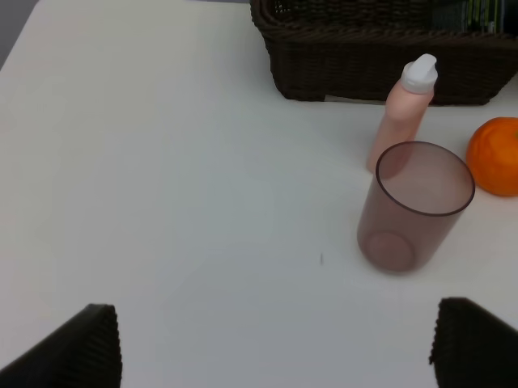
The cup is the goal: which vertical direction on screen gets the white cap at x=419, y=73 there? down
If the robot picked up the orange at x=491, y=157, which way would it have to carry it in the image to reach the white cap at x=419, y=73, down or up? up
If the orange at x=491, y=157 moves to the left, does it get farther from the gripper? no
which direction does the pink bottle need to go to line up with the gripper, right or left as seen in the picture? left
